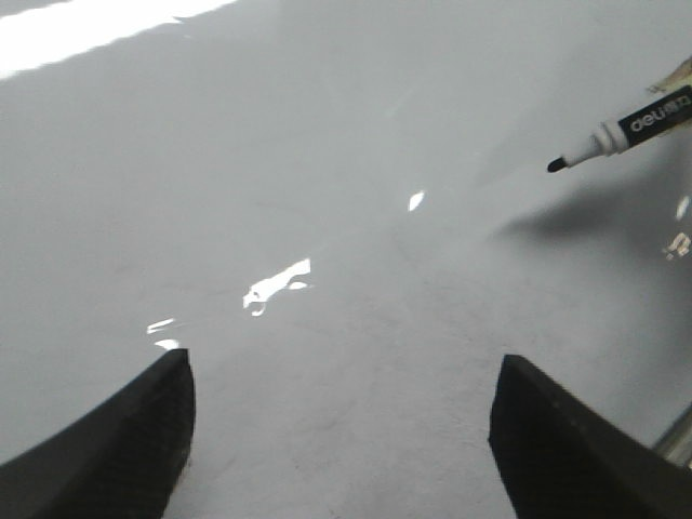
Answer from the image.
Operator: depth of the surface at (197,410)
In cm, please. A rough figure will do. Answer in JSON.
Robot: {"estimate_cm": 11}
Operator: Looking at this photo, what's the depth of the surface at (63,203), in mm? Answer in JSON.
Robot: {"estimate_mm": 182}
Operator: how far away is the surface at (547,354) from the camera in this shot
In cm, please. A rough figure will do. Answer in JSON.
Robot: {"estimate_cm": 26}
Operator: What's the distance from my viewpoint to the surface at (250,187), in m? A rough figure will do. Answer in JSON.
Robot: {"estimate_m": 0.21}
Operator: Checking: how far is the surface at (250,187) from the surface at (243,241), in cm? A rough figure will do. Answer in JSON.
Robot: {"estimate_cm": 2}
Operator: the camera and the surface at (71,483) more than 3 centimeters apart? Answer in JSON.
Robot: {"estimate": true}
